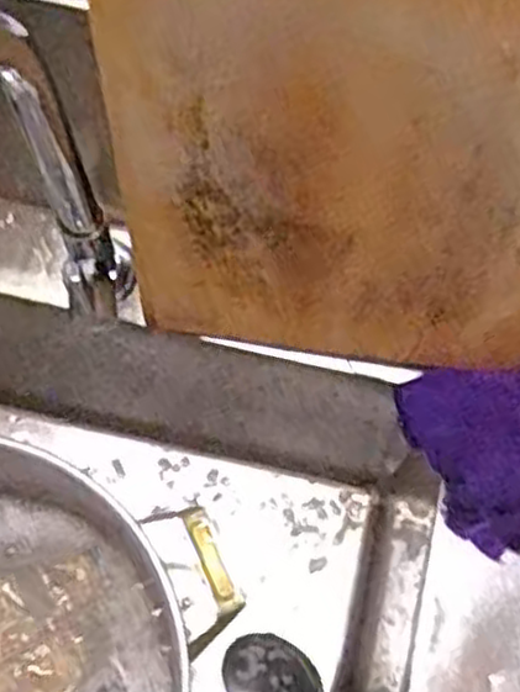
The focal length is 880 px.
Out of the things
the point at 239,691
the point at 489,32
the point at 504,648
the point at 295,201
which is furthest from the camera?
the point at 239,691

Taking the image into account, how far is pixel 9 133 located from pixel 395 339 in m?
0.28

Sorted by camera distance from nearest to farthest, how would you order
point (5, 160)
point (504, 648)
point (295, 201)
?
point (295, 201) → point (504, 648) → point (5, 160)

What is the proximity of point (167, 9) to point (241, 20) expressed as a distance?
3.0 centimetres

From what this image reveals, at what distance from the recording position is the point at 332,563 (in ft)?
2.63

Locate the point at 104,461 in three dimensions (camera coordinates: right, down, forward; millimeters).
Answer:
(-147, 110, 837)

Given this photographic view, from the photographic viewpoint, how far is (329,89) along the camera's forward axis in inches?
15.44

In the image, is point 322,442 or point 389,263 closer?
point 389,263

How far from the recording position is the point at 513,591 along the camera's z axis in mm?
535

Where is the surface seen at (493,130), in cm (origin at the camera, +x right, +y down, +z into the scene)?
(10.5, -9.7, 39.5)

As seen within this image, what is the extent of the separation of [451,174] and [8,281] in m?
0.32

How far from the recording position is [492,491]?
542 mm

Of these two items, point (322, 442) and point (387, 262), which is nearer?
point (387, 262)

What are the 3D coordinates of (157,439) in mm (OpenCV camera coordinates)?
(-96, 88, 833)

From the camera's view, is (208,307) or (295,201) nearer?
(295,201)

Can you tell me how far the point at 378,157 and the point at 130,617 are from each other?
49.3 centimetres

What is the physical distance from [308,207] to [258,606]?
1.421ft

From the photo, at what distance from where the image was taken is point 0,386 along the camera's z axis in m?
0.83

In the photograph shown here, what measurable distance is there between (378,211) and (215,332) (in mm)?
164

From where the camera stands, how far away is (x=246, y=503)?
32.34 inches

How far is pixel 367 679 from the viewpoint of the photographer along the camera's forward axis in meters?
0.76

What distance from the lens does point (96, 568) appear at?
2.538 feet

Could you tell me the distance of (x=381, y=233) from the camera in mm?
471
